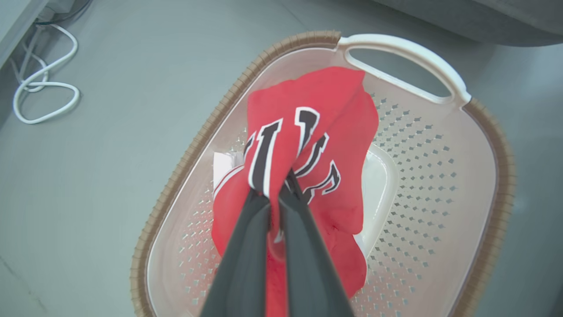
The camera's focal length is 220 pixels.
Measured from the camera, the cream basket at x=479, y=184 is 17 centimetres away.
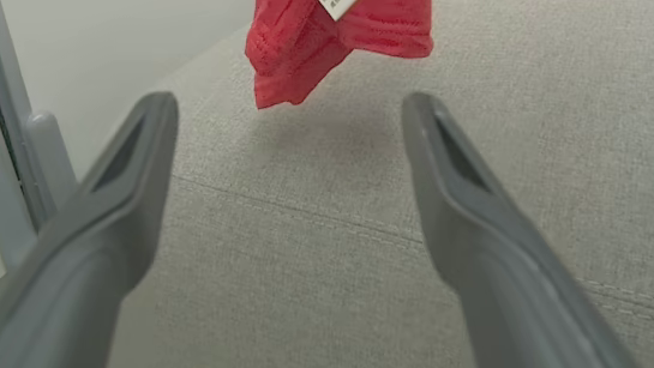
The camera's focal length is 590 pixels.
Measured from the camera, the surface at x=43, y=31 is 66 centimetres away.
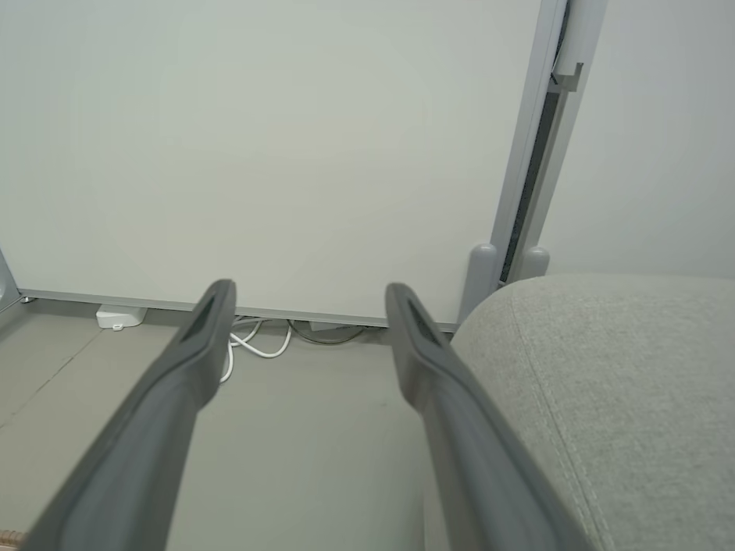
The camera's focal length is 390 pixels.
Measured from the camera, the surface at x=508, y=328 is 31 centimetres away.
